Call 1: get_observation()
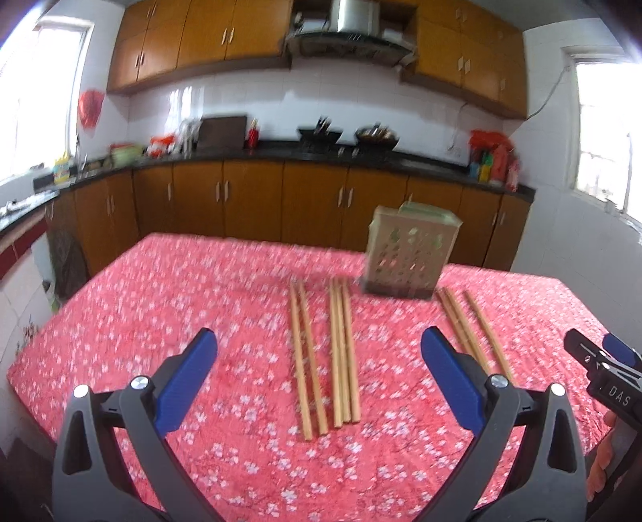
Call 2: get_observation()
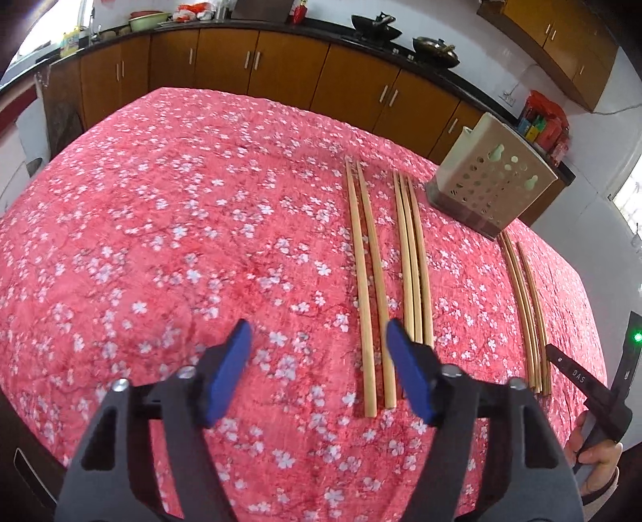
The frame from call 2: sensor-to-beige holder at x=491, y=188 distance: 9.3 inches
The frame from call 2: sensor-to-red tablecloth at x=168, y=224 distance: 6.4 inches
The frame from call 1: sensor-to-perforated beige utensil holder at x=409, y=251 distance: 13.8 inches
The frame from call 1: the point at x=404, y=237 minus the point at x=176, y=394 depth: 10.7 inches
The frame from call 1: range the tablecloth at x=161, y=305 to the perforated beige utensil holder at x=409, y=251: 14.7 inches
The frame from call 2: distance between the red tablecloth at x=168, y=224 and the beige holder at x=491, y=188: 13.3 inches
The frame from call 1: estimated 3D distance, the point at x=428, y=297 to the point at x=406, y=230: 5.2 inches
